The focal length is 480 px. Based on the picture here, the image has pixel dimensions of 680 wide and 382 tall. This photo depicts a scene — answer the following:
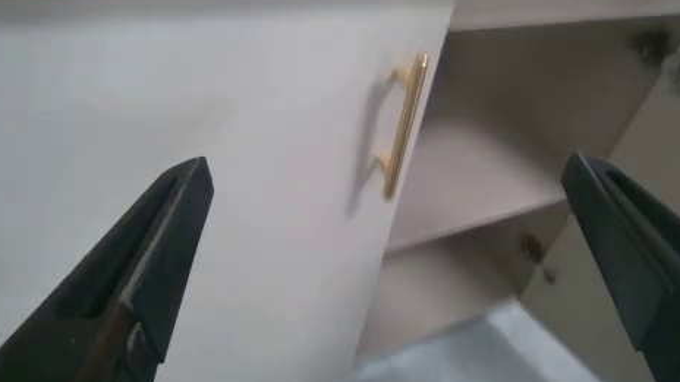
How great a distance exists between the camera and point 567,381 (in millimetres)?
933

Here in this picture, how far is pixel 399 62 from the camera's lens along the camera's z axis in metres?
0.352

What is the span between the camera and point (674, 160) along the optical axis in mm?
600

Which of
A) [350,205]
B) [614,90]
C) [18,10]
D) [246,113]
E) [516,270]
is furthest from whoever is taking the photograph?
[516,270]

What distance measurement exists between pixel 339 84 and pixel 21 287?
0.872ft

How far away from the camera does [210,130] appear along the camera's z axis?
12.54 inches

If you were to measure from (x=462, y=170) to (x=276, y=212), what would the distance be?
1.330 ft

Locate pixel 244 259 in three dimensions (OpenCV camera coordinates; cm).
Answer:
(-8.7, 6.3, 43.9)

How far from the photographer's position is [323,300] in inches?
22.47

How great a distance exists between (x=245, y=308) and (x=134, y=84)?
29.5cm

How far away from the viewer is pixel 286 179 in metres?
0.387

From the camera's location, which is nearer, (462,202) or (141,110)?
(141,110)

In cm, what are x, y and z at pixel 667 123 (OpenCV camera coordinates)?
(41.9, -8.6, 59.5)

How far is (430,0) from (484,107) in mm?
592

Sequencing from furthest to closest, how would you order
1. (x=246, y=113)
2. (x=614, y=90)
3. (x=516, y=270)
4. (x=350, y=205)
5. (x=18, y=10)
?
(x=516, y=270) > (x=614, y=90) > (x=350, y=205) > (x=246, y=113) > (x=18, y=10)

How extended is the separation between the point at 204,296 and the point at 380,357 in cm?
54.6

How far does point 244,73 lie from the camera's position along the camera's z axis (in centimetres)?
29.9

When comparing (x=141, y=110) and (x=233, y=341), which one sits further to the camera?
(x=233, y=341)

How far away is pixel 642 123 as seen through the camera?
24.47 inches

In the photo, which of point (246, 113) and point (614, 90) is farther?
point (614, 90)

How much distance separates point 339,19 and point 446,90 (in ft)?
2.112

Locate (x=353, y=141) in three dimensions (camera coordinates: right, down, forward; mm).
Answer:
(12, -41, 392)

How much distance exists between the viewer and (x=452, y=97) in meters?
0.895
